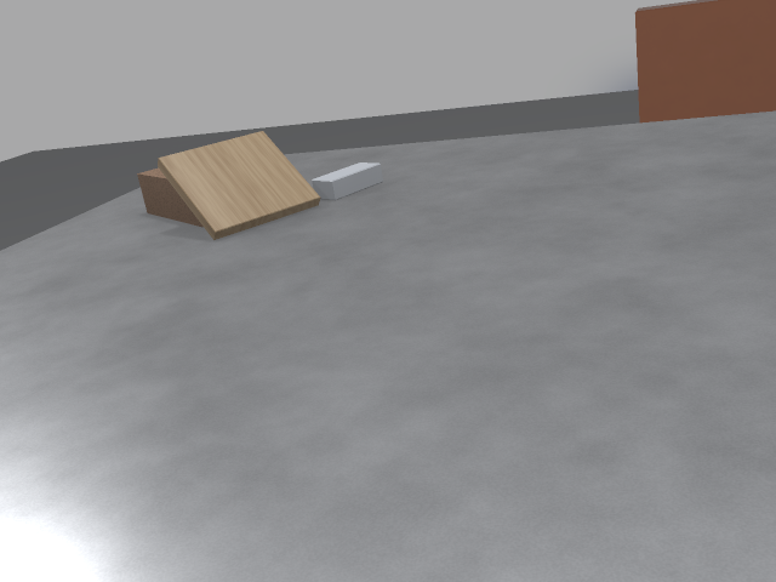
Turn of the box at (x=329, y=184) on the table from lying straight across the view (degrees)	47
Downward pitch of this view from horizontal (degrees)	20
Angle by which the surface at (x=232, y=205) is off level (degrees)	37
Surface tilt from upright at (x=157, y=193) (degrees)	0
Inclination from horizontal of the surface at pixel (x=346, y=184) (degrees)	90
